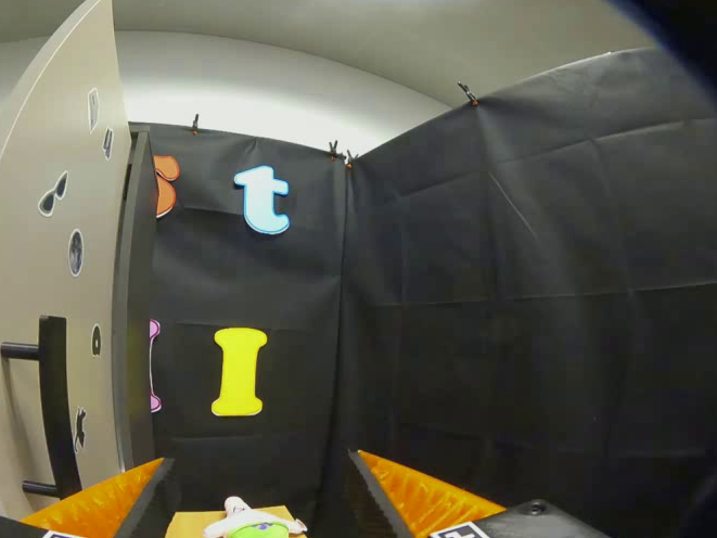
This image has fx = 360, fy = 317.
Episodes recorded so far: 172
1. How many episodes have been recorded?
172 episodes
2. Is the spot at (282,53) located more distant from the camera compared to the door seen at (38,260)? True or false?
True.
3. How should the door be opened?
Grip its handle and pull gently.
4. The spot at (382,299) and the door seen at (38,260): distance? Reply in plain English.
Taking depth into account, the spot at (382,299) and the door seen at (38,260) are 42 cm apart.
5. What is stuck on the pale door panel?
Several small stickers are scattered over it, including one that looks like sunglasses.
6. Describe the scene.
Black sheets held up by clips cover the walls, with colorful letter cutouts on the far one. A pale panel with a dark handle stands at the left. Two orange gripper fingers reach in from the bottom, with a small white and green object on a yellowish surface between them.
